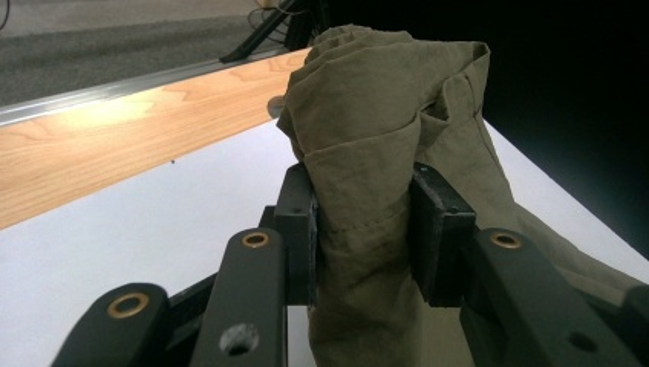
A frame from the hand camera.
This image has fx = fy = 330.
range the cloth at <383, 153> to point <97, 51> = 150.3 cm
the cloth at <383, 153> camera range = 7.8 cm
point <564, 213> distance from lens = 41.5 cm
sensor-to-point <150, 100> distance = 33.1 cm
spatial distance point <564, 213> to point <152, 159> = 47.5 cm
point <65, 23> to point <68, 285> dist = 147.1 cm
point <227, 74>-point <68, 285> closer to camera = point <68, 285>
